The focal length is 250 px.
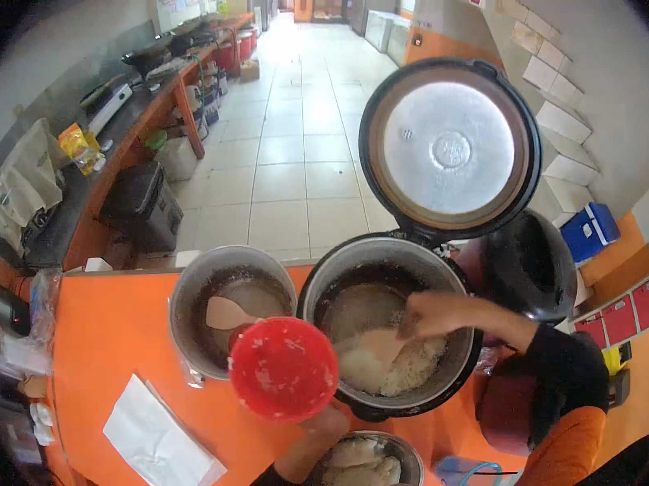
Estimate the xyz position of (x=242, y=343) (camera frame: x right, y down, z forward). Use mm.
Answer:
(-72, 87, 196)

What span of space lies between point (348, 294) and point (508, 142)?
14.32 inches

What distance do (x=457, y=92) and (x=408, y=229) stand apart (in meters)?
0.219

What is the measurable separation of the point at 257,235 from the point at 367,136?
143.2 centimetres

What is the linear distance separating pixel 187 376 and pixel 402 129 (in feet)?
1.883

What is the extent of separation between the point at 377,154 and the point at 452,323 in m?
0.246

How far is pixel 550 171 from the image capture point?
3.809ft

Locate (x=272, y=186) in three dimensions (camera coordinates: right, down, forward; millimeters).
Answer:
(-397, -434, 1846)

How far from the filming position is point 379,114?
296 mm

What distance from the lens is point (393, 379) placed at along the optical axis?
0.305 metres

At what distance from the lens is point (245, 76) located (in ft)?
8.780

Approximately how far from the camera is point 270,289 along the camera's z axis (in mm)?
543

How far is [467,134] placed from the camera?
0.895 feet

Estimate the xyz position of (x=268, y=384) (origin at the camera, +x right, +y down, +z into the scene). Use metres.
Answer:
(-0.055, 0.137, 0.207)

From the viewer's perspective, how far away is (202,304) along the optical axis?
1.494 feet

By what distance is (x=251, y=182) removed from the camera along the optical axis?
6.082 ft

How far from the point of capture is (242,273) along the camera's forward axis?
0.527 m
